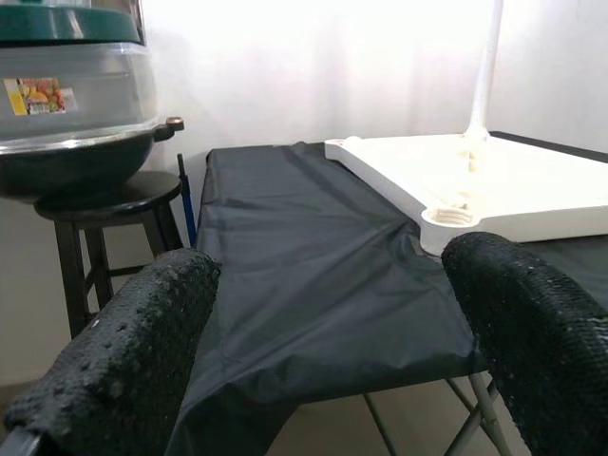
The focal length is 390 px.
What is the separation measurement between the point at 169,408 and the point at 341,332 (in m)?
0.206

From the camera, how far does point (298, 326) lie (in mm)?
276

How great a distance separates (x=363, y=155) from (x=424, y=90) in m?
0.446

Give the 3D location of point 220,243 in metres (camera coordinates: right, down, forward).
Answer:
(-0.093, 0.014, 0.409)

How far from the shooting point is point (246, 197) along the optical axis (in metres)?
0.553

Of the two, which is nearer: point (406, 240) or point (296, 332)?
point (296, 332)

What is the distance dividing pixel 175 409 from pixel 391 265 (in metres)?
0.288

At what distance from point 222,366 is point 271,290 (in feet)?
0.288

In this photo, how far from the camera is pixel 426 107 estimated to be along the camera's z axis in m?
1.011

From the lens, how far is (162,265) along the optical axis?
0.271ft

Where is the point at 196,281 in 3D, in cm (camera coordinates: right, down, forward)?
(-2.6, 1.2, 8.9)

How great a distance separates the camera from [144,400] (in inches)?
2.53

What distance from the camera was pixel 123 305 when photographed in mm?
68

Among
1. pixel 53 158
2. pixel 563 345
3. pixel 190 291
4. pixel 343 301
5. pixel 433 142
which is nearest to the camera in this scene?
pixel 563 345

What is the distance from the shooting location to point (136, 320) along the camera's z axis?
0.215ft

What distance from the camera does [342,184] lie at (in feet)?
1.922

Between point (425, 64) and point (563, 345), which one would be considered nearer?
point (563, 345)

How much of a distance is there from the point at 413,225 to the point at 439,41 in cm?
73.5

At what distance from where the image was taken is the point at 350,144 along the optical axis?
0.742m

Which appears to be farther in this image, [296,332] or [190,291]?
[296,332]

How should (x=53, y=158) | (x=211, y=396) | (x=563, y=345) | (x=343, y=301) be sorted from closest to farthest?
1. (x=563, y=345)
2. (x=211, y=396)
3. (x=343, y=301)
4. (x=53, y=158)

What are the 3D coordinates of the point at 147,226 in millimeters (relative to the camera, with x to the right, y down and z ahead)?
(-309, -7, 741)

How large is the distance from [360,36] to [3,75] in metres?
0.709
